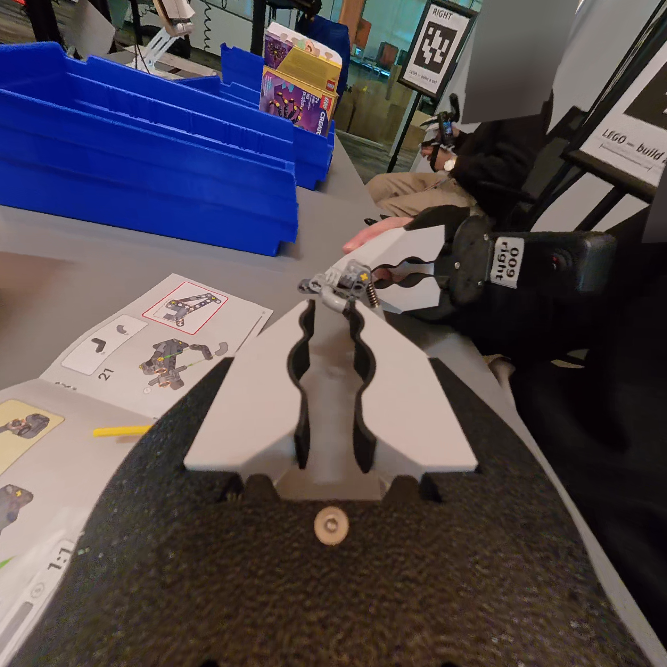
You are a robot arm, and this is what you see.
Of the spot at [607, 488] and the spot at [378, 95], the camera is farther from the spot at [378, 95].
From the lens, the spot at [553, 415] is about 30 centimeters away.
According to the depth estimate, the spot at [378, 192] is 96 centimeters from the camera.
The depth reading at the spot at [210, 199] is 28 centimeters.
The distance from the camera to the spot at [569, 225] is 227 centimeters.
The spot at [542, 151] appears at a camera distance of 111 centimeters.
